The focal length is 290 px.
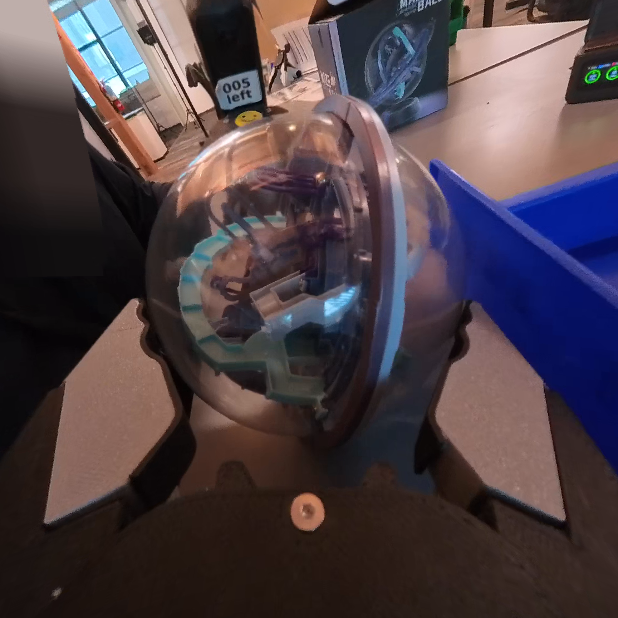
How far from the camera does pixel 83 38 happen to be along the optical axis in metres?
4.712

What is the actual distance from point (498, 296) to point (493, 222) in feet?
0.153

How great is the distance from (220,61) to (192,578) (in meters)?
0.305

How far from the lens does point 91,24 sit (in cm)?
472.4

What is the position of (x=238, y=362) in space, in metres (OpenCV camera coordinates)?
(-0.025, 0.020, 0.103)

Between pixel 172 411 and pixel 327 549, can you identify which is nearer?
pixel 327 549

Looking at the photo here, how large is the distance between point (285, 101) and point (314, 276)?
119.8cm

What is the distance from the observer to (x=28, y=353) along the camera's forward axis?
21.1cm

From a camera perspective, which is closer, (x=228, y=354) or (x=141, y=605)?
(x=141, y=605)

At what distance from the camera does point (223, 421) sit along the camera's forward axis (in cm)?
21.4

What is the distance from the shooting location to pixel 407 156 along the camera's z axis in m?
0.118

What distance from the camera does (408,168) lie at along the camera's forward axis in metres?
0.112

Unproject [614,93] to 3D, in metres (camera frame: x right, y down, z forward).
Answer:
(0.353, -0.248, 0.341)

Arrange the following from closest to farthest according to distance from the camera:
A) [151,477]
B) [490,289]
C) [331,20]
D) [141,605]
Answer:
1. [141,605]
2. [151,477]
3. [490,289]
4. [331,20]

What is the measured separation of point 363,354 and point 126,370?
0.227 ft

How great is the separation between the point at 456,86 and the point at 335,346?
0.683 m

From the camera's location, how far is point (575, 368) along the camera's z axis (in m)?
0.109

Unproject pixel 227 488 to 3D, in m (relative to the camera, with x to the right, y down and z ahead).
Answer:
(-0.016, 0.035, 0.054)

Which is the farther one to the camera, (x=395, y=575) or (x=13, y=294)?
(x=13, y=294)

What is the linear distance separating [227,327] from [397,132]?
1.735ft

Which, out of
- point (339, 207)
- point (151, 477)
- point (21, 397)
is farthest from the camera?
point (21, 397)

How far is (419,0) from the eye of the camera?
404 mm

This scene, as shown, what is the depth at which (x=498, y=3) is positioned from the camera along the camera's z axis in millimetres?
4378
